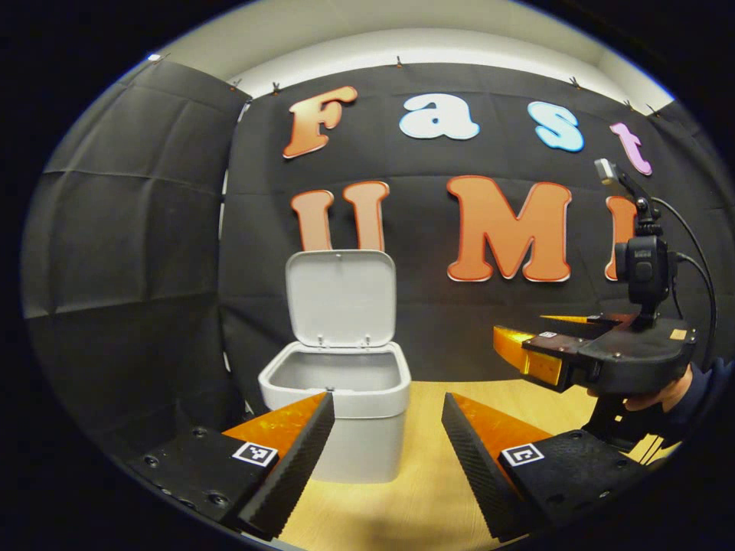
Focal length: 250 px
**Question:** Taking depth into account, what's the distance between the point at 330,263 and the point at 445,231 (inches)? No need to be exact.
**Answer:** 15

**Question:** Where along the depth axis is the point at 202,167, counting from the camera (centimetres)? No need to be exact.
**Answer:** 70

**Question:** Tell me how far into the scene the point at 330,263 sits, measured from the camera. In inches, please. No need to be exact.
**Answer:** 19

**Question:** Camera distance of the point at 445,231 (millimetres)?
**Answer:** 688

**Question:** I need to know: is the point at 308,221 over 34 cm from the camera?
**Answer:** Yes.

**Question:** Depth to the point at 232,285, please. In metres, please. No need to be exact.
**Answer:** 0.83

